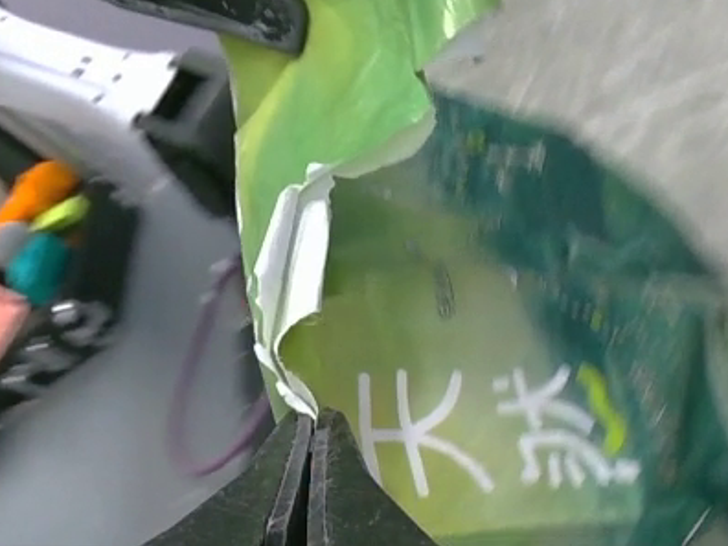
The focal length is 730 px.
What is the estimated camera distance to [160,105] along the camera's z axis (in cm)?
45.9

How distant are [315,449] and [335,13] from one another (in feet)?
0.466

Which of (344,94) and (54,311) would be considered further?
(54,311)

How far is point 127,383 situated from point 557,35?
43.2cm

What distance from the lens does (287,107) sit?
0.218 metres

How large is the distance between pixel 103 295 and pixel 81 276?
0.027 m

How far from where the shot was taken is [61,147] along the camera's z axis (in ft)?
2.506

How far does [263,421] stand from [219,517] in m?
0.385

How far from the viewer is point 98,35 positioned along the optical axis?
2.375ft

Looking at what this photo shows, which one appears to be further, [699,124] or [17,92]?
[17,92]

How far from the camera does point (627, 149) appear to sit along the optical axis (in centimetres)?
40.3

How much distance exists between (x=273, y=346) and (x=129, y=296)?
59.6 cm

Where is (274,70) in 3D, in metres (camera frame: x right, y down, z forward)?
(-0.028, -0.062, 0.228)

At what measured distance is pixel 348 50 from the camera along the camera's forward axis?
0.208 meters

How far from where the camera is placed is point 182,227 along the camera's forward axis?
714 mm

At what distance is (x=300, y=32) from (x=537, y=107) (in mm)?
290

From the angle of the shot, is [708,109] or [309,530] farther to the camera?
[708,109]

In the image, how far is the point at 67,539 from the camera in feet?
1.758

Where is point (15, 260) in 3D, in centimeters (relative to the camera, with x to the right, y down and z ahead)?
(-35.1, -1.3, 71.8)

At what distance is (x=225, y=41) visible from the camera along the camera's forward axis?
0.238 m

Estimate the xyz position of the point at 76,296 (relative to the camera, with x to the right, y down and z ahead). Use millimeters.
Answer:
(-263, 22, 653)

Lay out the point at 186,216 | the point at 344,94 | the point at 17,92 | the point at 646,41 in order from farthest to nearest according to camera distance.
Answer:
the point at 186,216, the point at 17,92, the point at 646,41, the point at 344,94

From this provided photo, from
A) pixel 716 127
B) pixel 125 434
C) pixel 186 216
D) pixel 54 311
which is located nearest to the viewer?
pixel 716 127
